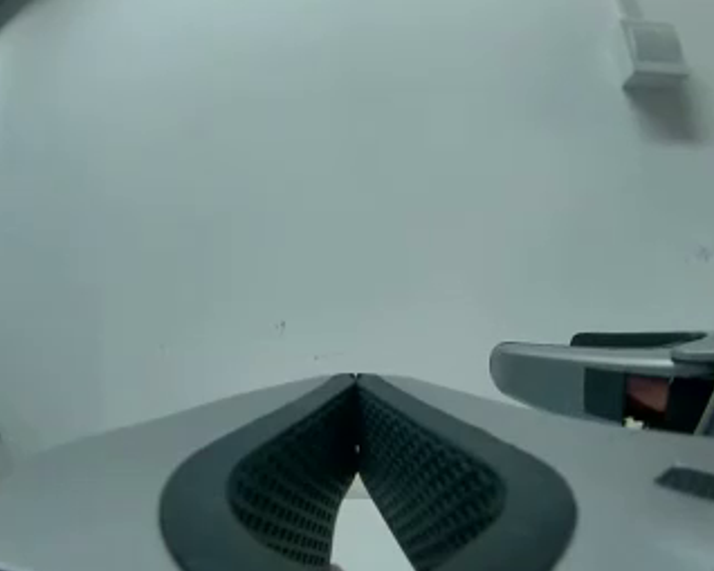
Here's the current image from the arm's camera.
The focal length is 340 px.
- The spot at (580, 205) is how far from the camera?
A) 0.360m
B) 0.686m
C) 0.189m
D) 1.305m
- A
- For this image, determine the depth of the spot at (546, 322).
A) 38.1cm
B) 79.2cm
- A
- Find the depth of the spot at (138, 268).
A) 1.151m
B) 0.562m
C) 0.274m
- B
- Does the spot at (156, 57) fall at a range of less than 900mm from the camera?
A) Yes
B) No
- A
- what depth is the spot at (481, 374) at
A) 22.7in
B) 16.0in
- B
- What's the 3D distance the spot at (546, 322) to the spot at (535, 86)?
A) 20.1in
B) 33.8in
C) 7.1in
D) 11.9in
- D
